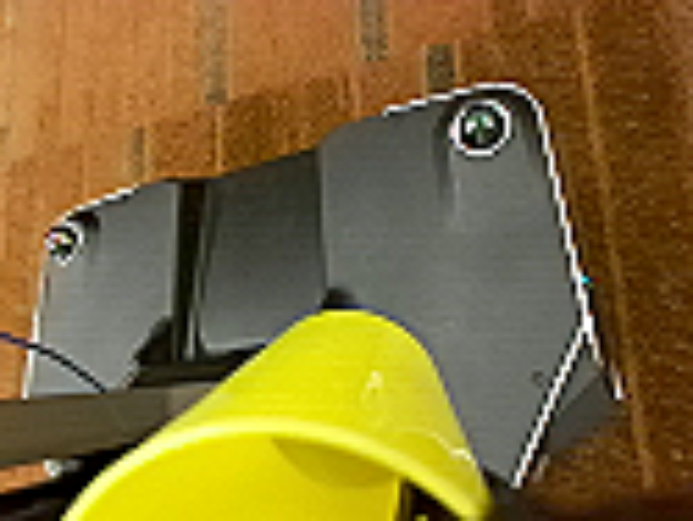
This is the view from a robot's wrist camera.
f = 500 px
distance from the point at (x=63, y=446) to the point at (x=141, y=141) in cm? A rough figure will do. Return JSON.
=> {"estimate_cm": 89}
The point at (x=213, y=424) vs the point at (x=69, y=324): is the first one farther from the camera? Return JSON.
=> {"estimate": false}
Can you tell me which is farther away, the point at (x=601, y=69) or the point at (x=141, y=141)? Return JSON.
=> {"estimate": "point at (x=141, y=141)"}
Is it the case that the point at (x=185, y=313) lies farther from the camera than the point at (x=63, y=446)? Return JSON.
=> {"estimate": true}
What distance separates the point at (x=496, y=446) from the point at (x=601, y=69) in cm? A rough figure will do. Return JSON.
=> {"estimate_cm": 57}
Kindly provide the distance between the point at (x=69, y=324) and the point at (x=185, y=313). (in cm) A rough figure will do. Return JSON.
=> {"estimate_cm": 17}
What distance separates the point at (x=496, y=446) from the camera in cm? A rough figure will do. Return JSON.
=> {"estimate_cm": 40}
